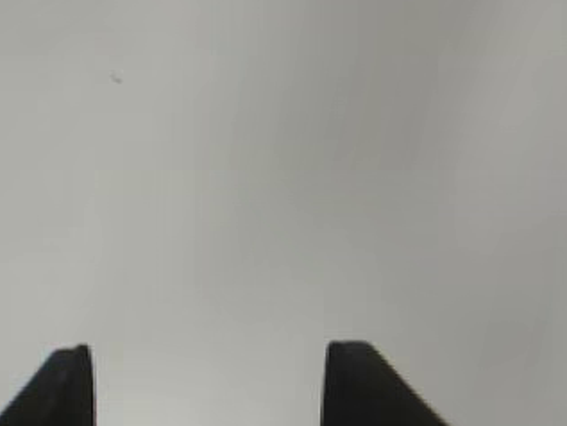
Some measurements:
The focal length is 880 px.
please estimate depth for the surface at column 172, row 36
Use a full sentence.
The surface at column 172, row 36 lies at roughly 30.3 cm from the camera.
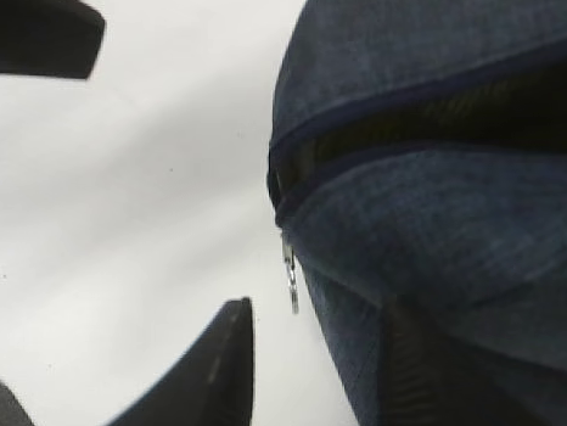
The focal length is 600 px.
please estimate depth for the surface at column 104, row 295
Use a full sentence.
The surface at column 104, row 295 lies at roughly 32.9 cm from the camera.
